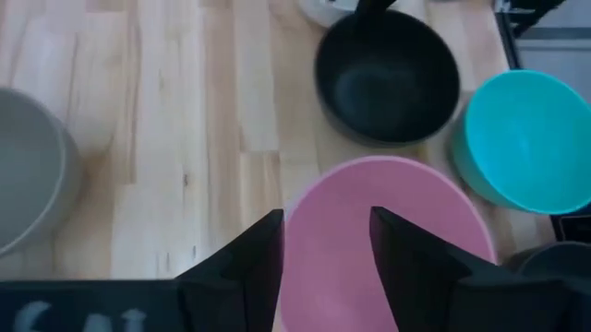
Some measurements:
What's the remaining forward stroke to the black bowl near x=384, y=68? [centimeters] Around 27.8 cm
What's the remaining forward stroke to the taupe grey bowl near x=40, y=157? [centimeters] Around 17.5 cm
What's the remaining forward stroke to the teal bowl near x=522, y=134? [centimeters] Around 24.6 cm
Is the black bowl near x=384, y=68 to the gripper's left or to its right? Right
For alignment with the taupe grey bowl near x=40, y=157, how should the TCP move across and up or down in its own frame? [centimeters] 26.1 cm to the left, 3.2 cm down
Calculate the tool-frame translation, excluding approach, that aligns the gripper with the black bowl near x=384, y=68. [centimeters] 9.2 cm to the right, 4.7 cm up
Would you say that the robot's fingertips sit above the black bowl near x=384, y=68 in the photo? No
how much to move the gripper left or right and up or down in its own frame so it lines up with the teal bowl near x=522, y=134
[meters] 0.253 m to the right, 0.025 m down
